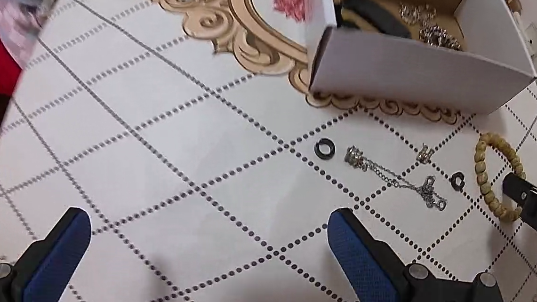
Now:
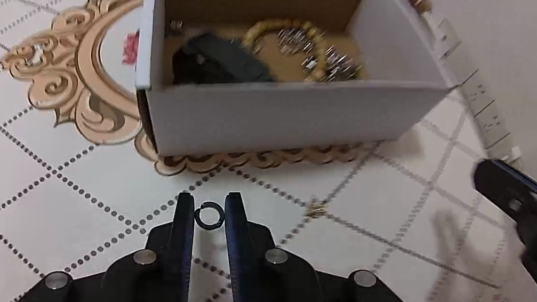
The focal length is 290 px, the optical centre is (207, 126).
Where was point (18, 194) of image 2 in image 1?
[173, 110]
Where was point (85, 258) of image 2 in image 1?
[238, 170]
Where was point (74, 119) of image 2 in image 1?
[231, 51]
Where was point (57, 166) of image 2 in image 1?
[216, 88]
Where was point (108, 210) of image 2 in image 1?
[263, 129]
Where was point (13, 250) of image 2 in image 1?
[163, 159]
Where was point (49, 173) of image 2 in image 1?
[207, 94]
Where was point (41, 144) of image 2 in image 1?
[198, 68]
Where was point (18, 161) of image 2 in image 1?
[174, 81]
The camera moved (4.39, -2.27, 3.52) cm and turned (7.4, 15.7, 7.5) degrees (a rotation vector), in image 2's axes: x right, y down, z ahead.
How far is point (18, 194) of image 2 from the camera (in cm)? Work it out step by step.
In image 1: (173, 110)
Lens distortion: too large to triangulate
Depth by eye: about 15.3 cm
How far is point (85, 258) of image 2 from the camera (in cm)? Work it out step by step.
In image 1: (238, 170)
Lens distortion: too large to triangulate
Depth by eye: about 14.1 cm
